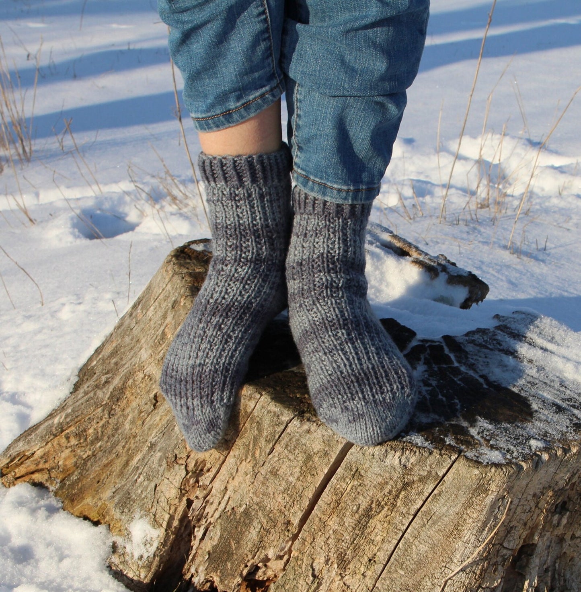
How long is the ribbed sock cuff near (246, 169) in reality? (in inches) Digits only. 3.5
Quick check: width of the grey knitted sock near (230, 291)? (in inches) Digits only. 3.2
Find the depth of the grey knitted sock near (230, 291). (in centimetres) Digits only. 86.3
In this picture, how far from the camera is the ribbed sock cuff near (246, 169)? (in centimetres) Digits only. 83.2
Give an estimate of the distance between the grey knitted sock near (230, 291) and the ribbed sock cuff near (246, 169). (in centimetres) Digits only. 12.4
